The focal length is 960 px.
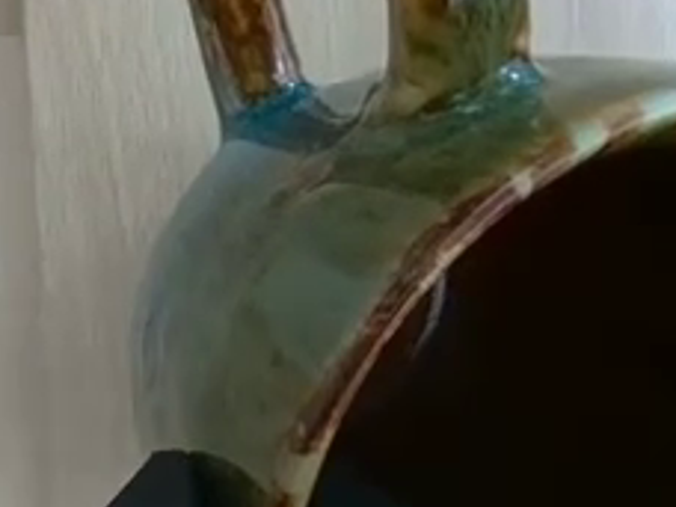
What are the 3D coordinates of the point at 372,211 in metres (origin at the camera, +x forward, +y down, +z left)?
(0.092, -0.004, -0.003)

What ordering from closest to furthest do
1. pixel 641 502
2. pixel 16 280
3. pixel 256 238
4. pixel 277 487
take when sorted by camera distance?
1. pixel 277 487
2. pixel 256 238
3. pixel 641 502
4. pixel 16 280

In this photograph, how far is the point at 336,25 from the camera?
237 mm

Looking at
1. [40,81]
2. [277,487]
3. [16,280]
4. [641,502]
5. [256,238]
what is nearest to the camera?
[277,487]

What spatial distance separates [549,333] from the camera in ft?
0.53

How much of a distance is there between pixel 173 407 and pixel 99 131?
123 mm

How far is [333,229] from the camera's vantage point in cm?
9.5

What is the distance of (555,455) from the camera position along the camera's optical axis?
0.520 ft

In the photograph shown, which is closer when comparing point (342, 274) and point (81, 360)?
point (342, 274)

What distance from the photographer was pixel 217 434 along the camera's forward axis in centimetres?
9.5

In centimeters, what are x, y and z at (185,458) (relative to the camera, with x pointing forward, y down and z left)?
(9.9, 2.1, 1.6)

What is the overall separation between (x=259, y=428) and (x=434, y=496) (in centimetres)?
7.7

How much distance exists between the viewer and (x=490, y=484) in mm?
159

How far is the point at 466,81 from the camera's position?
10.2 centimetres

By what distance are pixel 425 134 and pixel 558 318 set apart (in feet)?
0.23

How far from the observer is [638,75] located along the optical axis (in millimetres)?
95

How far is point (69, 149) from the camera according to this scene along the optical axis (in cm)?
21.5

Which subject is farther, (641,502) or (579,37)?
(579,37)

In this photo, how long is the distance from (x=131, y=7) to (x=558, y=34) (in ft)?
0.35

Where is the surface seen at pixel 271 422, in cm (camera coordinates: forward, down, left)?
(8.6, 1.5, 0.6)

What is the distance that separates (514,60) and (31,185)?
17.8 centimetres

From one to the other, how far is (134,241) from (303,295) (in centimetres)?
13.4
